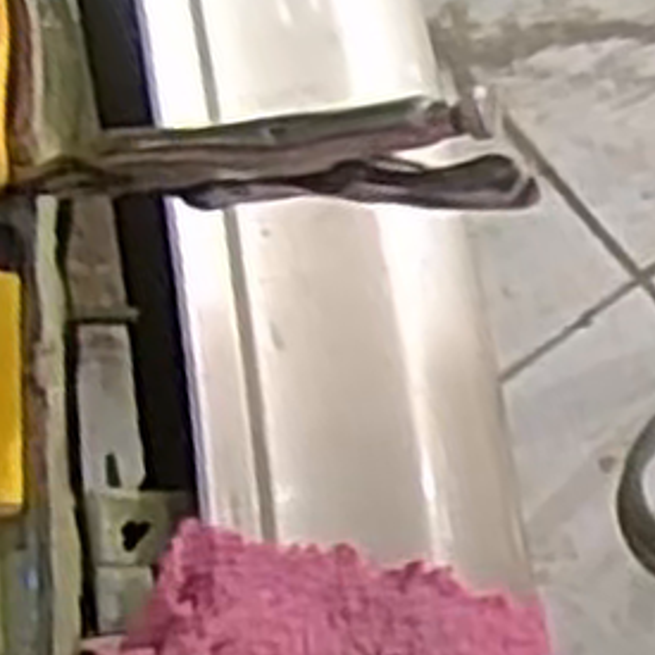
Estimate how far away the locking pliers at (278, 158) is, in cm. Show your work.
Edges: (17, 183), (536, 180)
Actual size across the view ≈ 13.2 cm
Size in the image = √((536 − 17)² + (183 − 180)²) = 519 px
Focal length ≈ 1810 px
Distance from the camera = focal length × actual size ÷ size in the image = 1810 × 13.2 ÷ 519 = 46.0 cm
